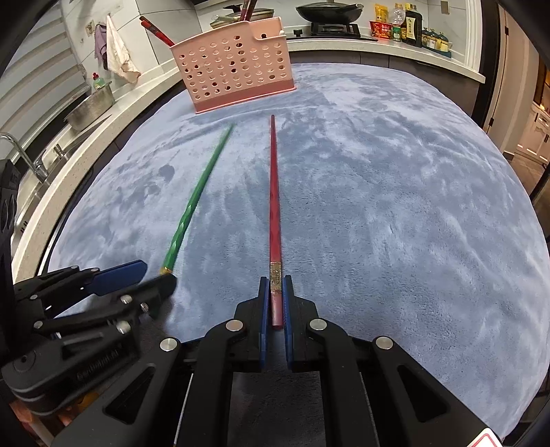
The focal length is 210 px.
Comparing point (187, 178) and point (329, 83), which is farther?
point (329, 83)

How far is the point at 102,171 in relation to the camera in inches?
12.15

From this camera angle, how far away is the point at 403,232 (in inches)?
5.12

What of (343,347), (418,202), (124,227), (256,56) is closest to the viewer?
(343,347)

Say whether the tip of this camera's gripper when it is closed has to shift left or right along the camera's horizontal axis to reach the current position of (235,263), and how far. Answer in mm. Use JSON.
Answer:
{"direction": "left", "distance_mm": 29}

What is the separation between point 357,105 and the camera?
23.3 centimetres

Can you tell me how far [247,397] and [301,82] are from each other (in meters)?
0.44

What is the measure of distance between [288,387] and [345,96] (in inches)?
13.22

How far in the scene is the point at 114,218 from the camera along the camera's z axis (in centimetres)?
20.1

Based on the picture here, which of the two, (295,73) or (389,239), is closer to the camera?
(389,239)

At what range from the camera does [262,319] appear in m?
0.08

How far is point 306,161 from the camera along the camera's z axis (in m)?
0.19

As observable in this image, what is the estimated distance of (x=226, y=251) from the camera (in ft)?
0.49

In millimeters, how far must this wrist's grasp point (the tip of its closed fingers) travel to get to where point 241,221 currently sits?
61

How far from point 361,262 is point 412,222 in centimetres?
5.3

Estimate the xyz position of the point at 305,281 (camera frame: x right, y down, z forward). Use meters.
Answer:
(0.018, 0.031, 0.127)

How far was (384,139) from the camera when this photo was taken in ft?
0.61

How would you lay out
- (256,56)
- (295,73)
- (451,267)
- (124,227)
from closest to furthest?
(451,267) < (124,227) < (256,56) < (295,73)

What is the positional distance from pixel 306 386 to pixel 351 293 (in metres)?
0.06

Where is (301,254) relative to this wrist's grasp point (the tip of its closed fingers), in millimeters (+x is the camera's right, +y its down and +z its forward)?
(15, -21, 8)

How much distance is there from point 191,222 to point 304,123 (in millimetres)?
165

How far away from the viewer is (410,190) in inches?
5.78

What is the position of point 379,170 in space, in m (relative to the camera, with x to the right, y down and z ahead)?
(0.089, -0.052, 0.165)

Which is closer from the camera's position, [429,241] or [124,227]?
[429,241]

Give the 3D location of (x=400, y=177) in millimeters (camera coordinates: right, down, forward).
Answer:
(106, -45, 156)

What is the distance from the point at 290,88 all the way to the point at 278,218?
0.927 ft

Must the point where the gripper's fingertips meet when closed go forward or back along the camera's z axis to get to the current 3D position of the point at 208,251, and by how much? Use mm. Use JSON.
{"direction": "forward", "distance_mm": 23}
